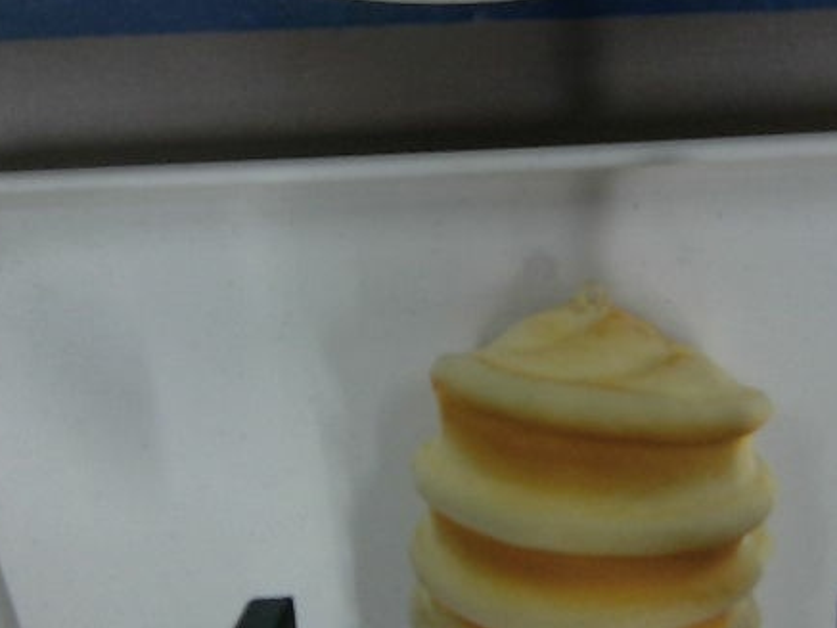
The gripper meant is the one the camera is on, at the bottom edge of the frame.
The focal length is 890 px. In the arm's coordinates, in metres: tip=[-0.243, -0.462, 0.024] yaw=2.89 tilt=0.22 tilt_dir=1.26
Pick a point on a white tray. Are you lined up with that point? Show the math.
White tray: at (167, 406)
Where the gripper would land: (561, 611)
Offset right in the image ≈ -0.077 m
Offset up in the image ≈ 0.028 m
Image right, in the arm's axes = (cos(yaw), sin(yaw)) = (cos(2.89), sin(2.89)) = (-0.969, 0.249)
Image up, in the arm's axes = (-sin(yaw), cos(yaw)) = (-0.249, -0.969)
Move = offset right × image right + offset up × image up = -0.077 × (-0.969, 0.249) + 0.028 × (-0.249, -0.969) = (0.068, -0.046) m
Goal = tip + move = (-0.243, -0.462) + (0.068, -0.046) = (-0.175, -0.508) m
Distance to move = √(0.068² + (-0.046)²) = 0.082 m
Lined up (within 0.02 m)? 0.082 ≥ 0.02, so no
